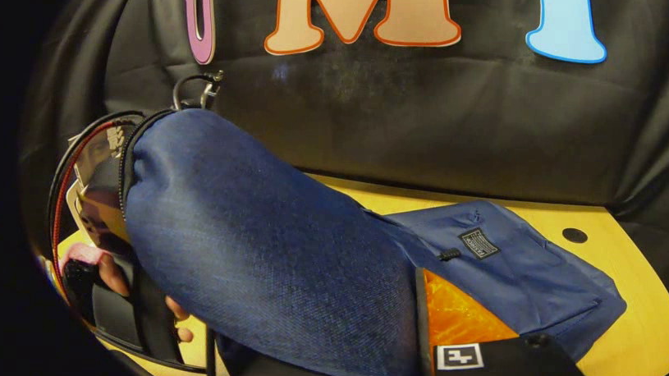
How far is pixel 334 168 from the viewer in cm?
60.8

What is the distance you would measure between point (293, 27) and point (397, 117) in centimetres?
30.8

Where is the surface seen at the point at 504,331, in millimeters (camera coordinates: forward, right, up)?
(78, 63, -71)

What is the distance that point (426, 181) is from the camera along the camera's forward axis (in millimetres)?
534

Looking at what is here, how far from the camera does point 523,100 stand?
36.7 cm

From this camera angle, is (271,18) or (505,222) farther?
(271,18)

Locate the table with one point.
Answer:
(640,319)

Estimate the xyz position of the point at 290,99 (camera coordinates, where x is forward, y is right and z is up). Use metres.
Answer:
(0.548, -0.104, 0.212)

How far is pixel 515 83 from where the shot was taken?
14.06 inches

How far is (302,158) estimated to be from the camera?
0.630 metres

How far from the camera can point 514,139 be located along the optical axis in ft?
1.352

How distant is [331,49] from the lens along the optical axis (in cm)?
45.2

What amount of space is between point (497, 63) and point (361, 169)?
37.6cm

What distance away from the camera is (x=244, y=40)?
0.501 meters

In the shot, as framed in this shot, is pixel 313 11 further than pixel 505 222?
Yes

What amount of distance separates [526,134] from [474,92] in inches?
5.60

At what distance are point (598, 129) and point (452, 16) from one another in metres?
0.401

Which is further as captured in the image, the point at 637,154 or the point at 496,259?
the point at 637,154
